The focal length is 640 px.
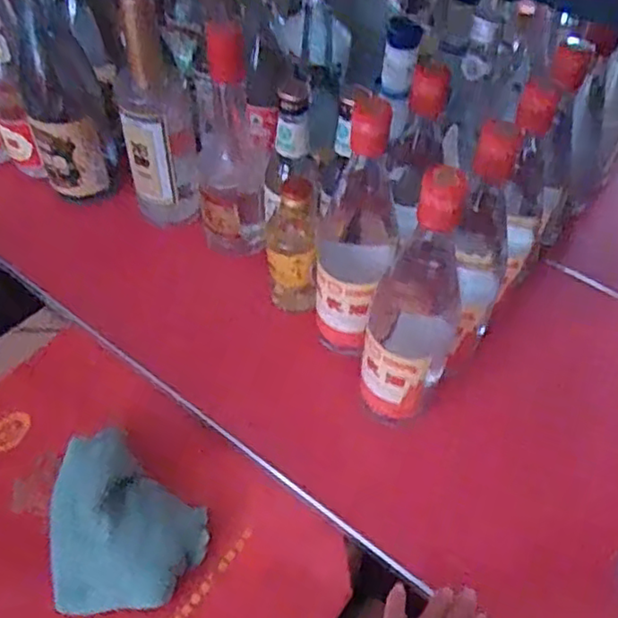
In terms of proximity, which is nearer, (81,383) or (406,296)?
(406,296)

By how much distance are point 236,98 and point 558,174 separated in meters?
0.31

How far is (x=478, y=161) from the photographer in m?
0.47

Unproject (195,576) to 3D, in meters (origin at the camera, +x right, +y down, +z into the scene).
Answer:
(-0.092, 0.217, 0.521)

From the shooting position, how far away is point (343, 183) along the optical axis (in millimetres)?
533

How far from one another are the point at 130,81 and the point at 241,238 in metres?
0.19

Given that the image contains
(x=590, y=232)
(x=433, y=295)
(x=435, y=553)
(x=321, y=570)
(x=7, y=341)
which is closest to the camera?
(x=433, y=295)

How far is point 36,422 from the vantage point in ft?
1.98

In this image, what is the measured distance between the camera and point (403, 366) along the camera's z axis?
1.706 feet

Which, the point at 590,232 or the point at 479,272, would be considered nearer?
the point at 479,272

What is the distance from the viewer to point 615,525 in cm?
57.0

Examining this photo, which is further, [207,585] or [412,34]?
[412,34]

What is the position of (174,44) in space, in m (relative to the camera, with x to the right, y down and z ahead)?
(-0.157, -0.309, 0.748)

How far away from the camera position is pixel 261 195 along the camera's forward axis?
26.38 inches

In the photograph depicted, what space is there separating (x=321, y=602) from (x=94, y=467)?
0.699 ft

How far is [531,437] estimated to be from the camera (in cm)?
61.7

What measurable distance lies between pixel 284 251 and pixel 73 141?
283 mm

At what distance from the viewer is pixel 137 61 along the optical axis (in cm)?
61.4

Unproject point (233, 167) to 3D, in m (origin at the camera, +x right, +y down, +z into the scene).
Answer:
(-0.077, -0.143, 0.652)

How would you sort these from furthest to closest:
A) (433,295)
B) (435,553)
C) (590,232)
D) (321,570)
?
1. (590,232)
2. (435,553)
3. (321,570)
4. (433,295)

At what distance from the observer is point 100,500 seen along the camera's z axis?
1.635 ft

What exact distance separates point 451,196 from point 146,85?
14.13 inches

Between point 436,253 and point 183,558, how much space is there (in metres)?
0.32
